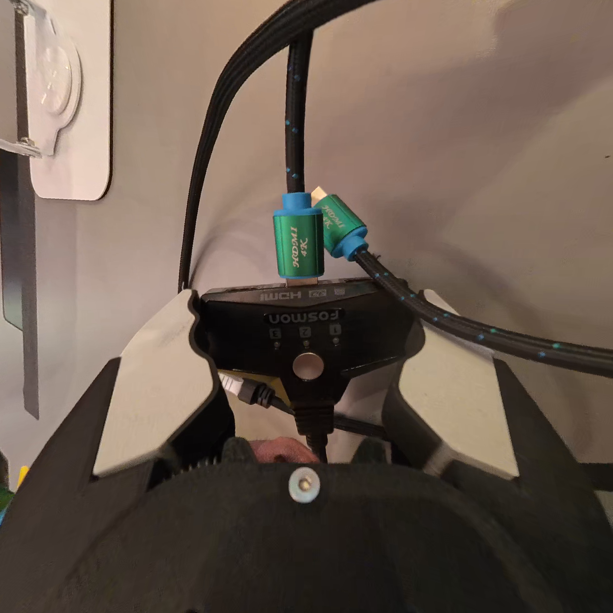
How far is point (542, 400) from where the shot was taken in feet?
0.407

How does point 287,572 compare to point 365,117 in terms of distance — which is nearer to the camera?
point 287,572

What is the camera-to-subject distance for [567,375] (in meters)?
0.119

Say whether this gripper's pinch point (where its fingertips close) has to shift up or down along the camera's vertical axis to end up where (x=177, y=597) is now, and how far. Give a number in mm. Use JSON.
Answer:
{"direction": "down", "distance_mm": 53}

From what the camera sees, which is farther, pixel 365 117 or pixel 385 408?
pixel 365 117

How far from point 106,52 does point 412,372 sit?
0.369 m

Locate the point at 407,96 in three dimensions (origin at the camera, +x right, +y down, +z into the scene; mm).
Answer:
(54, -112, 137)

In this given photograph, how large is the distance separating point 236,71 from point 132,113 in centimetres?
22.0

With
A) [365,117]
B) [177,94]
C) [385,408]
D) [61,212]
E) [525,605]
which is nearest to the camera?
[525,605]

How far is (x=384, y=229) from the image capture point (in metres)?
0.149

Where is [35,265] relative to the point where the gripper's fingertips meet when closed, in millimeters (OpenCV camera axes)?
(-365, -44, 204)

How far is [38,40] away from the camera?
0.275 meters

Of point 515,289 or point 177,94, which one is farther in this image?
point 177,94

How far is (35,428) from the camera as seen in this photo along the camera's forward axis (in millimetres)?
400

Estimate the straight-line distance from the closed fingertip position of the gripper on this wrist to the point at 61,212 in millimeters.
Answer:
349

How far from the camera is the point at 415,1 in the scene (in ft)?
0.431

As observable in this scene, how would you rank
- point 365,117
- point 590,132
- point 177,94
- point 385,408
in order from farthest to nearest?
point 177,94
point 365,117
point 590,132
point 385,408

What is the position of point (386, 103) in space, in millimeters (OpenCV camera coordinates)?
(44, -112, 142)

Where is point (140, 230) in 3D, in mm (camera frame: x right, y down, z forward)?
(-159, -72, 245)

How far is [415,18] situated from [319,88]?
0.056 meters

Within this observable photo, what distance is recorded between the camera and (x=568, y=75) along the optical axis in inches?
4.33

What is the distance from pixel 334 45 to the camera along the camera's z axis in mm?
151

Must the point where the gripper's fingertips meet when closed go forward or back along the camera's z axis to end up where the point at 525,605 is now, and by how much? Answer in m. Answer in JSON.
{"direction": "back", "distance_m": 0.106}

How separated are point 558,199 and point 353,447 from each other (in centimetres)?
17.2

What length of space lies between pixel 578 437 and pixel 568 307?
6.1 centimetres

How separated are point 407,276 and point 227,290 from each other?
0.098 metres

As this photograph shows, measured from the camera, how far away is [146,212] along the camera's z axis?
23.8cm
